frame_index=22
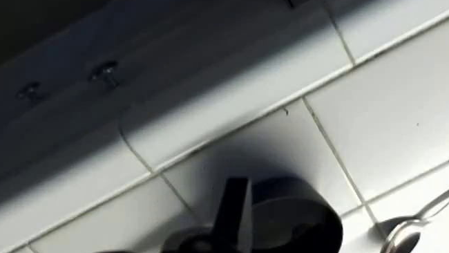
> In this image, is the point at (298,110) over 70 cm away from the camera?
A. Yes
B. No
B. No
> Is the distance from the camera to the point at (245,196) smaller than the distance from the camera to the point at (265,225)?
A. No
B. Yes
B. Yes
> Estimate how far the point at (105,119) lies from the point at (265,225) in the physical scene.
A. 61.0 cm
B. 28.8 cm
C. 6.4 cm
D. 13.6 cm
D. 13.6 cm
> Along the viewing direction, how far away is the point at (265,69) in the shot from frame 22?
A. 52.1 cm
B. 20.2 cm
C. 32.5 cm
C. 32.5 cm
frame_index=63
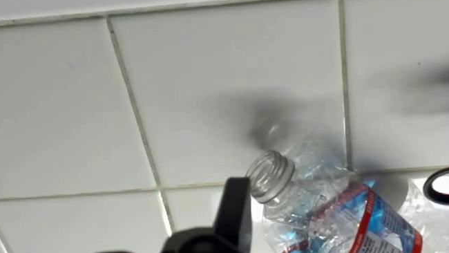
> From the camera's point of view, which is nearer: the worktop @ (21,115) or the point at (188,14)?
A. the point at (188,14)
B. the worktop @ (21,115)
A. the point at (188,14)
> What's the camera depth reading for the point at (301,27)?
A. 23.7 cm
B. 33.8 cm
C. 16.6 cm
A. 23.7 cm
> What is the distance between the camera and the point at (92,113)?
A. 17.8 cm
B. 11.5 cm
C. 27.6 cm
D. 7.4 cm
C. 27.6 cm
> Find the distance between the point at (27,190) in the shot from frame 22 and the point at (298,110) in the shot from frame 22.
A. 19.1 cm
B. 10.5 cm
A. 19.1 cm
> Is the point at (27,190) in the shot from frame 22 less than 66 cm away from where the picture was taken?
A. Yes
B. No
A. Yes
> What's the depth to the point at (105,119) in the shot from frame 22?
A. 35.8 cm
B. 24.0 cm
A. 35.8 cm
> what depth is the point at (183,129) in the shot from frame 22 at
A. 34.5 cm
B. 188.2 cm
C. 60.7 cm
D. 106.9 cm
A. 34.5 cm
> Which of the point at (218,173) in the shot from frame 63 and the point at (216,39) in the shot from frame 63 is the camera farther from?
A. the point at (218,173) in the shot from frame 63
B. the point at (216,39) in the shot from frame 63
A. the point at (218,173) in the shot from frame 63
